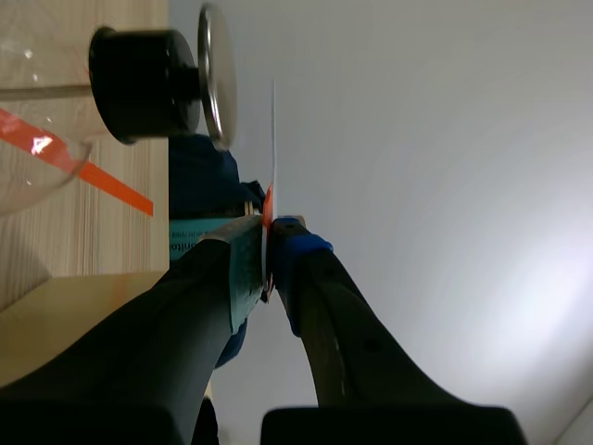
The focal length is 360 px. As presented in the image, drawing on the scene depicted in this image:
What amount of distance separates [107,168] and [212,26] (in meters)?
0.308

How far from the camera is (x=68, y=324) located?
0.198 metres

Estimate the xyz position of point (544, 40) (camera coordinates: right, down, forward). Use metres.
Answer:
(0.632, -0.470, 0.933)

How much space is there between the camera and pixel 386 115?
1.007 meters

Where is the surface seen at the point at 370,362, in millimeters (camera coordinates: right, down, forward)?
(12, 25, 64)

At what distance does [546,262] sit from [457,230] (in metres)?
0.421

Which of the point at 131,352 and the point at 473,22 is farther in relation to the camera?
the point at 473,22

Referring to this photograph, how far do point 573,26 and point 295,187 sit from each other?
844 millimetres

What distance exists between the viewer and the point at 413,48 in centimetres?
92.1

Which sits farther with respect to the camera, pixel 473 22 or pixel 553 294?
pixel 553 294

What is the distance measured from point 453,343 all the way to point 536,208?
72.0cm

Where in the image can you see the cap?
(215, 74)

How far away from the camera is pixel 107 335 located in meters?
0.065

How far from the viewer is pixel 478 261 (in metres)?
1.325

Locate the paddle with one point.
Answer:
(273, 139)

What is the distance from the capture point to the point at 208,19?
4.52 inches

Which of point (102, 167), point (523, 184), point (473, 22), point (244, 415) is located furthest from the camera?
point (244, 415)

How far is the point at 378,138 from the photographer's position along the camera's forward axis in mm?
1041

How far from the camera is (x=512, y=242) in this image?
1.282 metres
